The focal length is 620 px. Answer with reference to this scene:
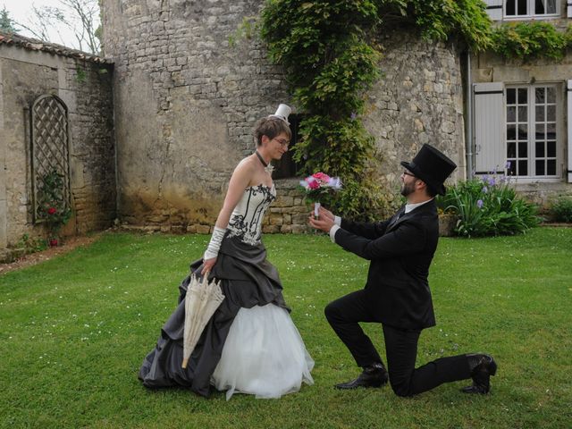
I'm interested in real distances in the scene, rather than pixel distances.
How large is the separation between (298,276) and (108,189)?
5.84m

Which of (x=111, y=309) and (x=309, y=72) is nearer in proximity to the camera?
(x=111, y=309)

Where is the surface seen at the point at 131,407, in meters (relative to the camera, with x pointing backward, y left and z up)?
(-3.77, 0.94, -1.18)

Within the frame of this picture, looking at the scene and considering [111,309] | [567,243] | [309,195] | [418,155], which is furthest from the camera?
[567,243]

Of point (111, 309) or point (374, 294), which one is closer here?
point (374, 294)

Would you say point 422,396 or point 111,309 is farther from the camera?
point 111,309

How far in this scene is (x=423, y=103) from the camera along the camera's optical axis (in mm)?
11078

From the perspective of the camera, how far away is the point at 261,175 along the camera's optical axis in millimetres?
4039

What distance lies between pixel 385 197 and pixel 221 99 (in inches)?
133

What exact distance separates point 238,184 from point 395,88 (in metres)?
7.53

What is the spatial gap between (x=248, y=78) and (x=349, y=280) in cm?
505

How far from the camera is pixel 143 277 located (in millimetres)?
7742

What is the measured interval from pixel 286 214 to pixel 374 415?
742 cm

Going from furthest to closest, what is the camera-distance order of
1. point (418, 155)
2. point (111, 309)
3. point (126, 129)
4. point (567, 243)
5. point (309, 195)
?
point (126, 129) → point (567, 243) → point (111, 309) → point (309, 195) → point (418, 155)

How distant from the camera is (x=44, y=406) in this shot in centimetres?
386

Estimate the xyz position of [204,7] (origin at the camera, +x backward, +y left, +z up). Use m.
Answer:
(-10.94, 1.45, 3.67)

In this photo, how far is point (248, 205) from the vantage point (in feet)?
13.2

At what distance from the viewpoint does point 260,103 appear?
35.6ft

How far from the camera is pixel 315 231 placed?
10.8 metres

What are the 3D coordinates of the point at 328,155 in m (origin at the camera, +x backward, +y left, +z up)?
(-10.25, -0.71, 0.99)

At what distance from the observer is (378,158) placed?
10.7m

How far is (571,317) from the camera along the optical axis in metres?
5.54

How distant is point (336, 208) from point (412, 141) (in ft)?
6.49
